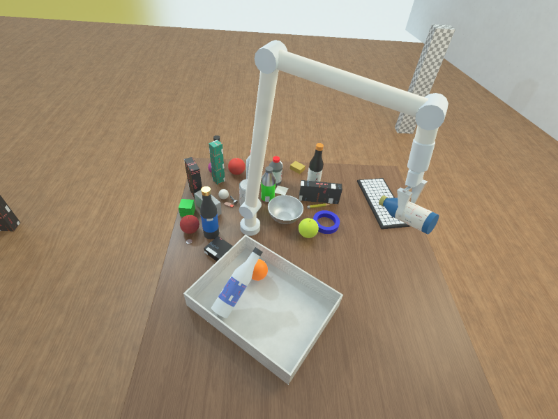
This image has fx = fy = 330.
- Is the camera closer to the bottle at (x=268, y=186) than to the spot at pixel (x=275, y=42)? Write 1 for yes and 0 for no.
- 0
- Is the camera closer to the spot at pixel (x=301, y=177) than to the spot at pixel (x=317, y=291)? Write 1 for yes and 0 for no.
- 0
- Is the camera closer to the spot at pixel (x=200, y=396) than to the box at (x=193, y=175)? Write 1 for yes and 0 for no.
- 1
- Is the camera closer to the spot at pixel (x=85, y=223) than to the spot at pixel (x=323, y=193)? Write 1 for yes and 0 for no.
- 0
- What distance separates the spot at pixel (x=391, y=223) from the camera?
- Approx. 136 cm
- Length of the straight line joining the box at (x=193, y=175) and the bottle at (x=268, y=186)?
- Approx. 30 cm
